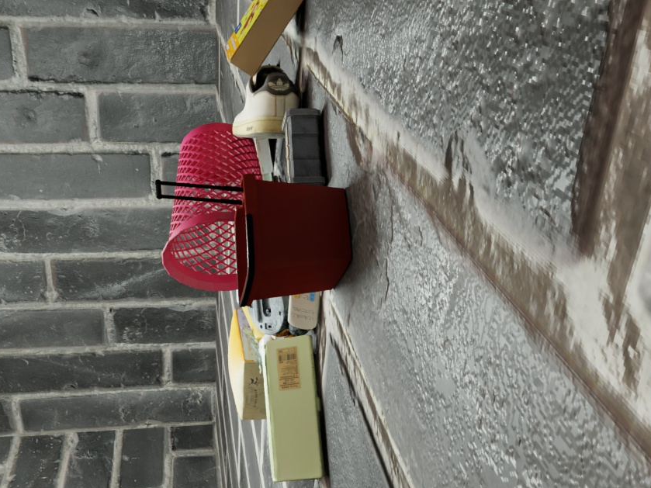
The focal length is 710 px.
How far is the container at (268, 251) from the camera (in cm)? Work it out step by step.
Edges: (156, 195), (346, 195)
Actual span across the view: about 20.9 cm
Span in the image = 346 - 156 = 190 px
Depth = focal length * actual span / span in the image = 710 * 20.9 / 190 = 78.1 cm
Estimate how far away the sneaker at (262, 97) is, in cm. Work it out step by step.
Edges: (279, 65), (250, 138)
Actual span across the view: about 11.5 cm
Span in the image = sqrt((279 - 250)^2 + (138 - 65)^2) = 79 px
Depth = focal length * actual span / span in the image = 710 * 11.5 / 79 = 103.4 cm
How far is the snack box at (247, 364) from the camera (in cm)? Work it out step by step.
Edges: (237, 307), (252, 420)
Actual span across the view: about 23.0 cm
Span in the image = sqrt((252 - 237)^2 + (420 - 307)^2) = 114 px
Depth = focal length * actual span / span in the image = 710 * 23.0 / 114 = 143.2 cm
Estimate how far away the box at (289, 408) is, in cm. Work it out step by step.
Edges: (286, 337), (298, 480)
Actual span across the view: about 19.1 cm
Span in the image = sqrt((298 - 286)^2 + (480 - 337)^2) = 144 px
Depth = focal length * actual span / span in the image = 710 * 19.1 / 144 = 94.2 cm
